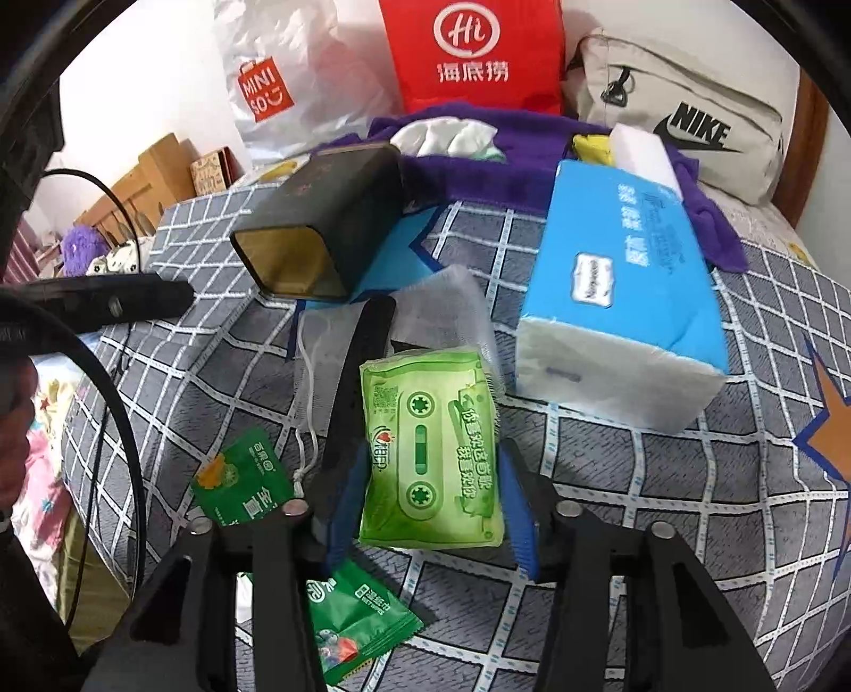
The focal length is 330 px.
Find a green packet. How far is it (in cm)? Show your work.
Pixel: (430, 412)
Endpoints: (371, 451), (494, 447)
Size in the image = sqrt((494 - 371)^2 + (451 - 447)^2) = 123 px
True size ≈ 4.3 cm
Depth = focal length * true size / size in the image = 330 * 4.3 / 123 = 11.5 cm
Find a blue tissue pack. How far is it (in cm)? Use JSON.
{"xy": [622, 335], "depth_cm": 9.5}
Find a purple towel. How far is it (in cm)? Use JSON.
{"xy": [533, 142], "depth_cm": 31.1}
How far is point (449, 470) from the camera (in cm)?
10.4
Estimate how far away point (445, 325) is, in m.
0.174
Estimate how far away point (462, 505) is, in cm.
9.8
